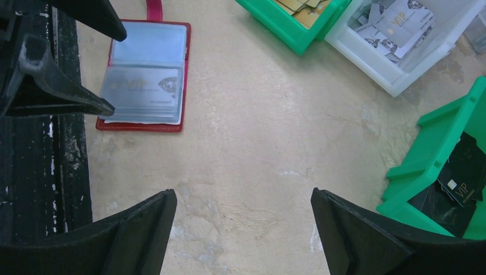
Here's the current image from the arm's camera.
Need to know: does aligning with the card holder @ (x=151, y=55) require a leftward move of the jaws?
yes
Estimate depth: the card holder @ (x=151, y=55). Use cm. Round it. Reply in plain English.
32 cm.
